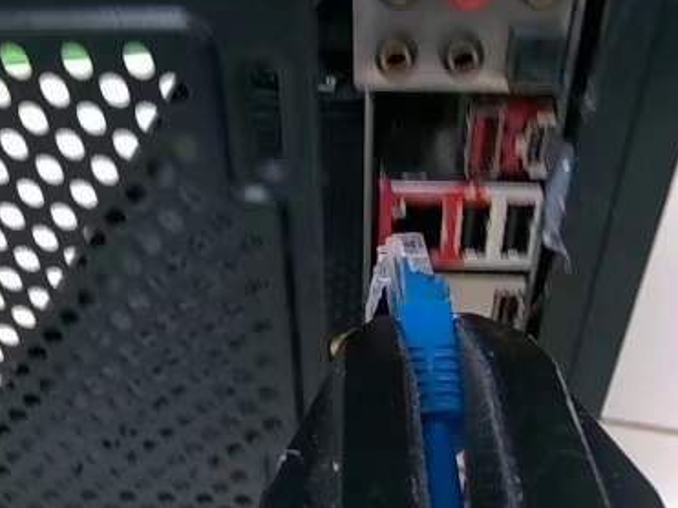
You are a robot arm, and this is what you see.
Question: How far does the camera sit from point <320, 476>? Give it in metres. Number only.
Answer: 0.065

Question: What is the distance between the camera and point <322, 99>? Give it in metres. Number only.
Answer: 0.135

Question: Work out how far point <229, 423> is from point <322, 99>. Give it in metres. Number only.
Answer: 0.091

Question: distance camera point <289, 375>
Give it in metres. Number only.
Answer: 0.177

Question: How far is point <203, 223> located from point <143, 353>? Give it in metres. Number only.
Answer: 0.040

